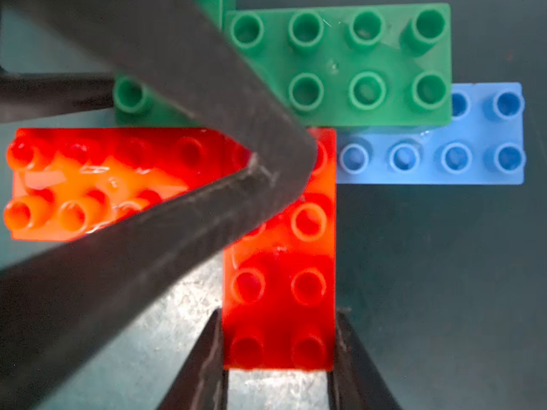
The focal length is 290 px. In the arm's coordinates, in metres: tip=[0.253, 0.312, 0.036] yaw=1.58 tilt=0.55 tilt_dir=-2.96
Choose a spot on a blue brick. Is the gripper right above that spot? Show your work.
Blue brick: pixel (472, 151)
Spot straight below the gripper: (267, 328)
Error right in the picture ≈ 0.070 m
Error up in the picture ≈ 0.056 m
Picture right, in the arm's axes = (cos(yaw), sin(yaw)) = (cos(1.58), sin(1.58)) = (-0.009, 1.000)
Picture up, in the arm's axes = (-sin(yaw), cos(yaw)) = (-1.000, -0.009)
Move = error right × picture right + error up × picture up = 0.070 × (-0.009, 1.000) + 0.056 × (-1.000, -0.009) = (-0.057, 0.069) m
Goal = tip + move = (0.253, 0.312) + (-0.057, 0.069) = (0.196, 0.381) m
Length of the move = √((-0.057)² + 0.069²) = 0.089 m
Lined up (within 0.02 m)? 0.089 ≥ 0.02, so no
